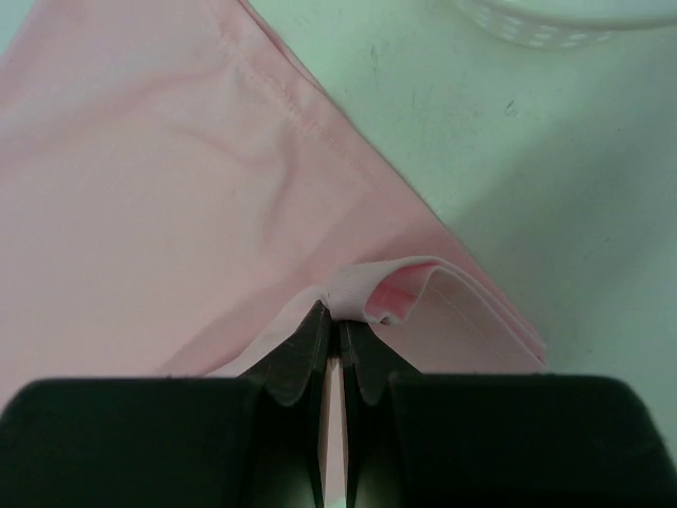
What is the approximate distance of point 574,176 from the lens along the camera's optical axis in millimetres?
172

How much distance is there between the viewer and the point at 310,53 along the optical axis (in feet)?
0.657

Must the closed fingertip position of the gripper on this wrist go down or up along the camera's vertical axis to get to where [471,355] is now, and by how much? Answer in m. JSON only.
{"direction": "down", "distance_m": 0.027}

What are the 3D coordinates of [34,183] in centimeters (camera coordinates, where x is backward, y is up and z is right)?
(-25.3, 4.2, -18.6)

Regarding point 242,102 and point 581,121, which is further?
point 242,102

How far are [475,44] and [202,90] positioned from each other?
136 millimetres

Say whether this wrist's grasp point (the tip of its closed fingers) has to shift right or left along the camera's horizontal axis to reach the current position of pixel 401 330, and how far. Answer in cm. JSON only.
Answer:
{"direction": "right", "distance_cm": 3.2}

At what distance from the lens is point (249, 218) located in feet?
0.707

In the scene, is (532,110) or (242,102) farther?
(242,102)

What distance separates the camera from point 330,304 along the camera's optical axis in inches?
5.33

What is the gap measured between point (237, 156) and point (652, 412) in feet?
0.716

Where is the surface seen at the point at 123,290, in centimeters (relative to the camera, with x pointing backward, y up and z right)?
(-24.2, -2.2, -12.4)

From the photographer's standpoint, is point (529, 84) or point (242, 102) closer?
point (529, 84)

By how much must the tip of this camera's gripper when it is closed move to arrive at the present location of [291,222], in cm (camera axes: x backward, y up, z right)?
(-6.1, 3.4, -2.0)

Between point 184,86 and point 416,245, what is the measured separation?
0.147 metres

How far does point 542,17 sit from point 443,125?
0.181ft

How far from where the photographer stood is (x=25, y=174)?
10.03 inches

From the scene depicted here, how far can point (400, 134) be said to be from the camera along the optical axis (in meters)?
0.191

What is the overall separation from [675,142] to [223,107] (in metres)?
0.199

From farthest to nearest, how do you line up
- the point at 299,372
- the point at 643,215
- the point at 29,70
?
the point at 29,70 → the point at 643,215 → the point at 299,372

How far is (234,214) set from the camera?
218 mm

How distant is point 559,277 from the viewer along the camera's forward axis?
176mm

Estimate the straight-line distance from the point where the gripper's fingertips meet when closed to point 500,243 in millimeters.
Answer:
84

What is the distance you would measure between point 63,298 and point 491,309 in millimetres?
246

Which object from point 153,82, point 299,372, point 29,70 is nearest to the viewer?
point 299,372

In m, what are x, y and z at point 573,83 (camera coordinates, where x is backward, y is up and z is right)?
(-0.169, 0.070, 0.098)

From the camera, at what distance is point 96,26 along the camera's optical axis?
23.3 centimetres
